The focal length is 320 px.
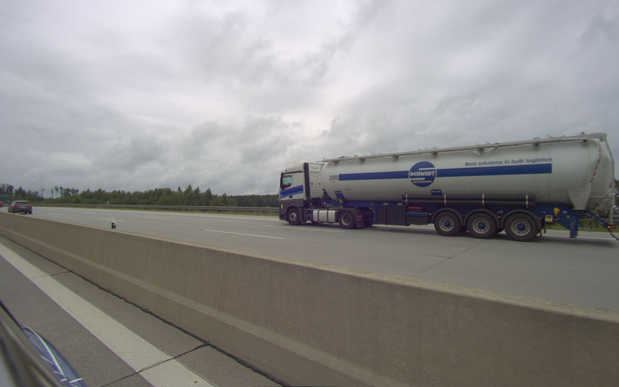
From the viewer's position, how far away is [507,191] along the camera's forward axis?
12339mm

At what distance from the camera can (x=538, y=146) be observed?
1180 centimetres

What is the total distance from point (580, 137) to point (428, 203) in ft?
18.7

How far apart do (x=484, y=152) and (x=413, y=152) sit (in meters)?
2.82

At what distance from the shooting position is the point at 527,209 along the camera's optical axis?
12085 millimetres

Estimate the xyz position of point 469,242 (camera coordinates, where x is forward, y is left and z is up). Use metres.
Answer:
(11.76, -6.03, -1.78)

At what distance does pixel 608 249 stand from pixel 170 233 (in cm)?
1774

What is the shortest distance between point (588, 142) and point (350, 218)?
975cm

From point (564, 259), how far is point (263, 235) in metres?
10.8

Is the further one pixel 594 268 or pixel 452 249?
pixel 452 249

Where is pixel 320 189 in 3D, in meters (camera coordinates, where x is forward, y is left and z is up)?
(18.01, -0.89, 0.16)

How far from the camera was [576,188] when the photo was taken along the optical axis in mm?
10993

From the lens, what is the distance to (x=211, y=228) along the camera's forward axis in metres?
19.1

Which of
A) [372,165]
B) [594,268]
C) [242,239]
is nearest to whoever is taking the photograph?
[594,268]

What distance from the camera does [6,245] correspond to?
1045 cm

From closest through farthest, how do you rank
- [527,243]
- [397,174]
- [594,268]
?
[594,268]
[527,243]
[397,174]

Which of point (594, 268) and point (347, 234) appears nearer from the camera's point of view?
point (594, 268)

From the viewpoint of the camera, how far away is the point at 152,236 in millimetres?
15132

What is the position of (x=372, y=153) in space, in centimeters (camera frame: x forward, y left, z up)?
(1714, -363, 200)

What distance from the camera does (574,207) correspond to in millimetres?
11213

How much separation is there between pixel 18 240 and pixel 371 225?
14.3 metres

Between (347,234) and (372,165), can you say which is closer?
(347,234)

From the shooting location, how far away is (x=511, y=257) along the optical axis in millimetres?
8790
